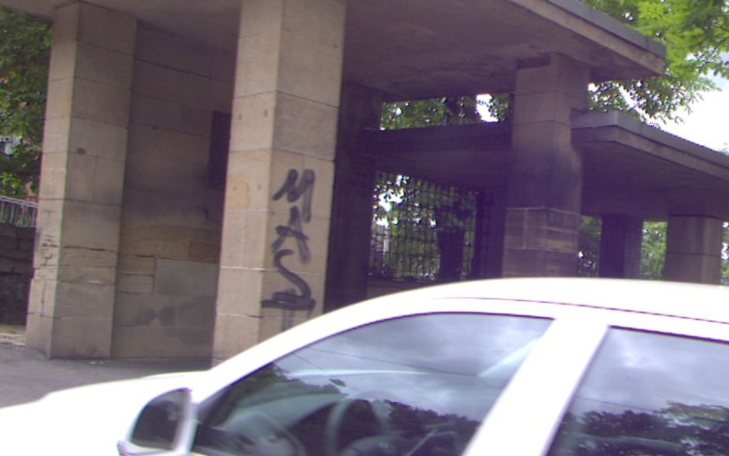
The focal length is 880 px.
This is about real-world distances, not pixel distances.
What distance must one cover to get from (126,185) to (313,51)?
11.1 feet

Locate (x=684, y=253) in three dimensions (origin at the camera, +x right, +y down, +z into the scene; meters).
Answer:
(3.72, 0.27, 9.86)

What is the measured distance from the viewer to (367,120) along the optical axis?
34.1 feet

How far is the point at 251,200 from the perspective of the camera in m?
6.16

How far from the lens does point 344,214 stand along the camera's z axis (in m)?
10.2

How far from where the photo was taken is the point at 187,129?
9302mm

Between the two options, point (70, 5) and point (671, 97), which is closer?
point (70, 5)

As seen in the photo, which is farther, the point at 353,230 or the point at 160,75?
the point at 353,230

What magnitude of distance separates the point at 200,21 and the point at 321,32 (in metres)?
2.55

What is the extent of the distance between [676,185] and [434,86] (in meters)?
2.95

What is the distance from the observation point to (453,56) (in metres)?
8.51

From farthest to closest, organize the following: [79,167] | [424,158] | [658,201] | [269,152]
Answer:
1. [658,201]
2. [424,158]
3. [79,167]
4. [269,152]

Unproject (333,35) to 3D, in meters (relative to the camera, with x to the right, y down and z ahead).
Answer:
(-0.18, -1.26, 6.31)

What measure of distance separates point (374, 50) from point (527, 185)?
1.94 meters

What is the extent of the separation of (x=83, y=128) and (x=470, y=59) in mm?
3456

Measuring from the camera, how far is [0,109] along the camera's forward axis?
13957 millimetres

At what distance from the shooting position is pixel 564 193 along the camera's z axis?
7.94m

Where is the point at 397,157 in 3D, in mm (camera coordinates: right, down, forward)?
(396, -766, 10202)

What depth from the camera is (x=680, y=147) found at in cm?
831

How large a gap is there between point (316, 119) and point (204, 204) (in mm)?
3480

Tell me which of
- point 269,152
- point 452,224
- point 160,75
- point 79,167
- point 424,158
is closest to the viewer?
point 269,152

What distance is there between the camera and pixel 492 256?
40.0 ft

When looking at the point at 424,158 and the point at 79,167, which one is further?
the point at 424,158
